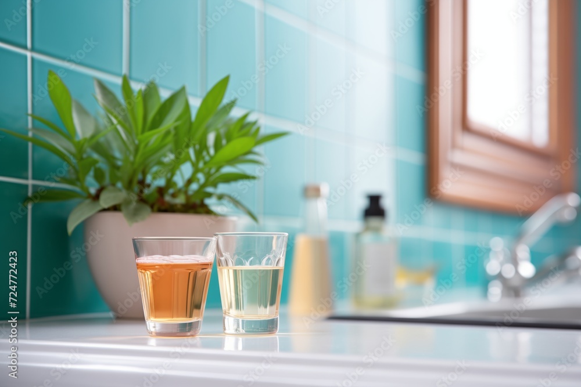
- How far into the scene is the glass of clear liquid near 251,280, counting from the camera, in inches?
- ~36.3 inches
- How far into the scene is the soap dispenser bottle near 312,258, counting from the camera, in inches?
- ~52.0 inches
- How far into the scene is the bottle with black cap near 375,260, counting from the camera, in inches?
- ~56.5 inches
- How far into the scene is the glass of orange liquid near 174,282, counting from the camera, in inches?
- ~35.9 inches
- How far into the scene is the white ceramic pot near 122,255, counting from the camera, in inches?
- ~40.5 inches
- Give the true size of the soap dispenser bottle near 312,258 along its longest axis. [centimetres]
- ~16.7 centimetres
